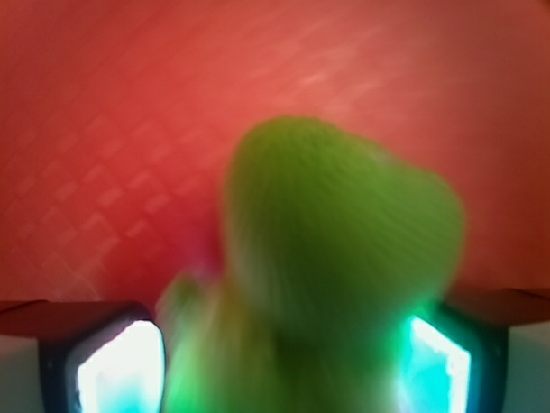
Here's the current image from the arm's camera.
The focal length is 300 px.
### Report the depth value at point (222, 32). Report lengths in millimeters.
68 mm

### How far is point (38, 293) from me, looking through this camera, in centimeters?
7.3 cm

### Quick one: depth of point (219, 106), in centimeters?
7.0 cm

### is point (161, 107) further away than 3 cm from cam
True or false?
True

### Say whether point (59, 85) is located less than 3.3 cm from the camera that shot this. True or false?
False

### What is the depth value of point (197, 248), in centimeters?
7.2 cm

